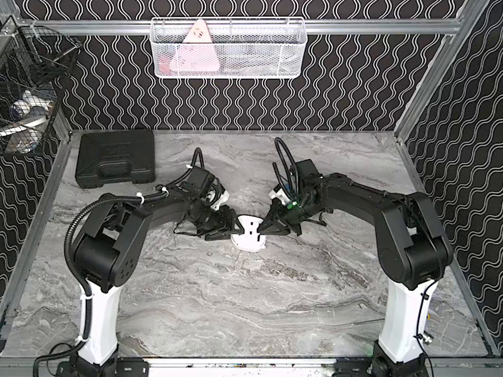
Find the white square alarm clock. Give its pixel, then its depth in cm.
(251, 239), 93.9 cm
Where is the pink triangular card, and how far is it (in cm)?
(197, 52), 88.1 cm
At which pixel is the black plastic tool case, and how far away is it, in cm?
(113, 155), 109.4 cm
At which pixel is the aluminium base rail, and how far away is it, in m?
(246, 370), 0.775 m
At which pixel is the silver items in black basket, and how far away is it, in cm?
(28, 114), 87.1 cm
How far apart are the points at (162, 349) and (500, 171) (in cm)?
88.3
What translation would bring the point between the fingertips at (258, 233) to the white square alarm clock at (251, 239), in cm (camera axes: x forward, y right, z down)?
-1.0, -2.0, 1.6
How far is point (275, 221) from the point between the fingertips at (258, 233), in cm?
10.2
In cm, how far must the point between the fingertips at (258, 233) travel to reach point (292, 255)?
10.7
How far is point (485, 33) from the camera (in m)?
0.887
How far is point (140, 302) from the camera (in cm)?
86.9
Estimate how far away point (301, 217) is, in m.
0.856
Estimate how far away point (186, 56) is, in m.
0.890
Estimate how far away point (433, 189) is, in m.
1.092
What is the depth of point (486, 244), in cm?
86.9
